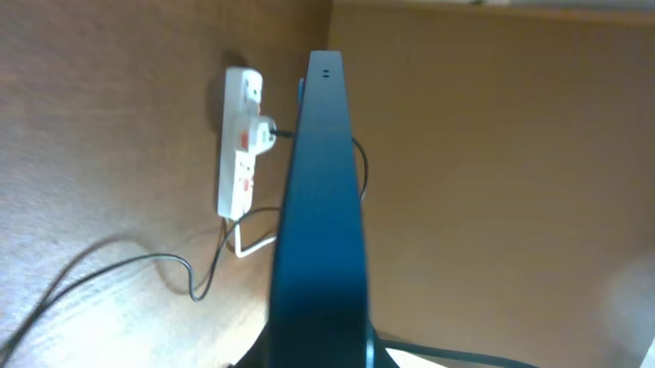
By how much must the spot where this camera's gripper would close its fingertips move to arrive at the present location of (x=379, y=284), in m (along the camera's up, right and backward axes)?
(-0.229, 0.133, -0.778)

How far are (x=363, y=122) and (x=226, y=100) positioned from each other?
423 mm

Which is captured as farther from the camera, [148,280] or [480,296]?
[480,296]

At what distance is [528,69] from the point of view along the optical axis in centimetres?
67.1

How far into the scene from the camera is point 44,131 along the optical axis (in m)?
0.236

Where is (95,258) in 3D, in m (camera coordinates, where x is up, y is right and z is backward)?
(-0.066, -0.211, -0.298)

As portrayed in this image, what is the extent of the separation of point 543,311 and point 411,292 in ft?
0.972

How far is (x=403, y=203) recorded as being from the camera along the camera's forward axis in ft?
2.643

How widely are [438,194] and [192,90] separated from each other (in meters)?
0.587

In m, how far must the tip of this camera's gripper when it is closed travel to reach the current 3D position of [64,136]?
0.262

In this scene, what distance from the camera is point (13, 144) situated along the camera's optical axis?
0.220 meters

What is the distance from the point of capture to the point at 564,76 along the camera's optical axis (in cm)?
65.4

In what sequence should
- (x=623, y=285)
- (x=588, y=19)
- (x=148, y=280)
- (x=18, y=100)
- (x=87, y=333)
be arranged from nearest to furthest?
(x=18, y=100)
(x=87, y=333)
(x=148, y=280)
(x=588, y=19)
(x=623, y=285)

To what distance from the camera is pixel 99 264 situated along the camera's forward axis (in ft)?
0.992

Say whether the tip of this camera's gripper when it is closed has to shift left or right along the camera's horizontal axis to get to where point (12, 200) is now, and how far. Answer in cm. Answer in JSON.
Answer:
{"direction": "left", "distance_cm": 21.6}

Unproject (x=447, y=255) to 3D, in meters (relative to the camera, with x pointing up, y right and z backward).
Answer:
(-0.169, 0.286, -0.798)

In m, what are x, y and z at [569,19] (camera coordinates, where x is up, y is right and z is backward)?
(0.319, 0.464, -0.634)

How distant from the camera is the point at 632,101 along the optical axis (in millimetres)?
629

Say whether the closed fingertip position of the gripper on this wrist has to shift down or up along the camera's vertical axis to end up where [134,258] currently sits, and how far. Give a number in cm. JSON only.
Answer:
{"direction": "down", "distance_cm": 4.2}

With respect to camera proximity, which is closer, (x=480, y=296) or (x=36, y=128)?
(x=36, y=128)

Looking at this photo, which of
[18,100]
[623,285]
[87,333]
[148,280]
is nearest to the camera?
[18,100]

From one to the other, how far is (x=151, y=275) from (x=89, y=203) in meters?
0.125

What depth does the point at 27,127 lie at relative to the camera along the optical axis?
22.5 cm

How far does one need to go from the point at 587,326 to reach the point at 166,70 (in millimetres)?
942

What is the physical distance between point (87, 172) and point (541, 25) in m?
0.789

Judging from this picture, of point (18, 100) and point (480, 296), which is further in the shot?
point (480, 296)

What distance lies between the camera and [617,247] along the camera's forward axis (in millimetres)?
681
